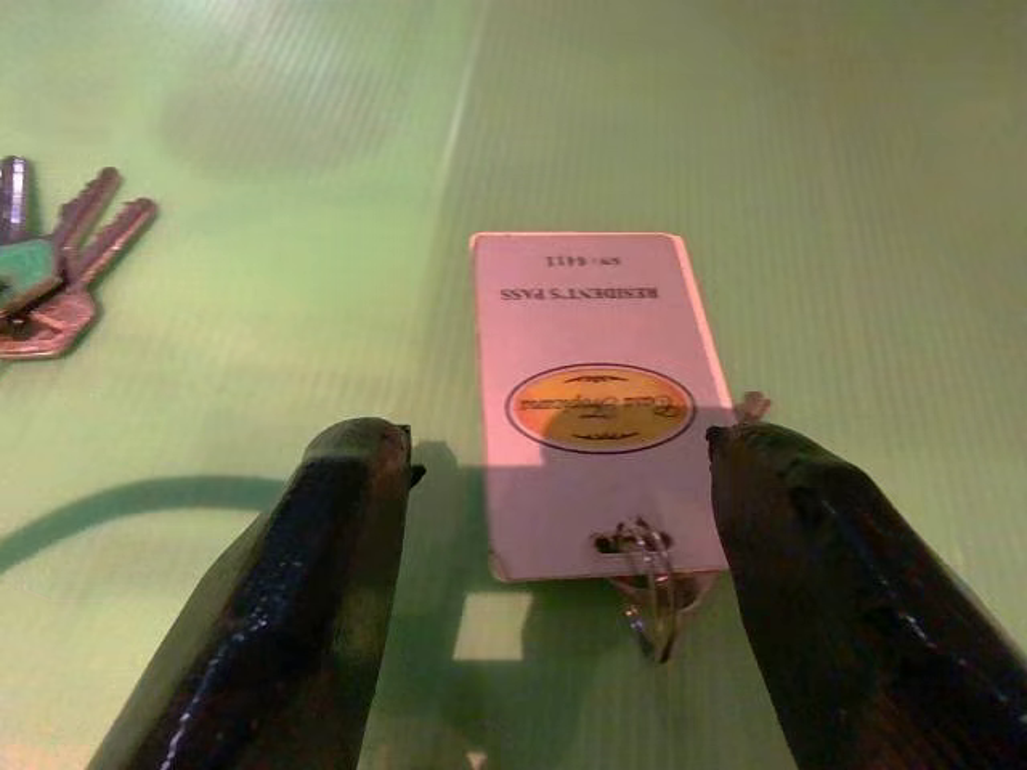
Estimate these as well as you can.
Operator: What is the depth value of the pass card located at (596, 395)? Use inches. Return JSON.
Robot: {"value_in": 4.9}
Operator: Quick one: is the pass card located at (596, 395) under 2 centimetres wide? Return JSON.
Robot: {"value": false}
